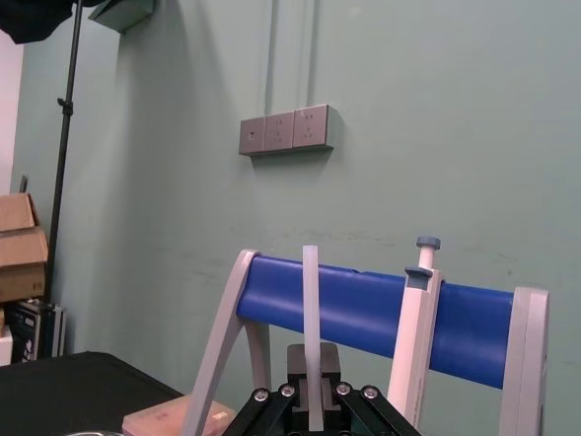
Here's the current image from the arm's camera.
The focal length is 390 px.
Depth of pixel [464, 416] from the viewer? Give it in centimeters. Approx. 63.2 centimeters
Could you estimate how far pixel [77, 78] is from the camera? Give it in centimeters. Approx. 176.5 centimeters
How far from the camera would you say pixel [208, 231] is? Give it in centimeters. Approx. 108.7 centimeters
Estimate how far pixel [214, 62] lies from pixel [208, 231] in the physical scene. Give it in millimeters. Approx. 494 millimeters
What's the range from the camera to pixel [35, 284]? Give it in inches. Approx. 65.9 inches
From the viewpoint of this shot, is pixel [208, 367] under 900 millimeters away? Yes
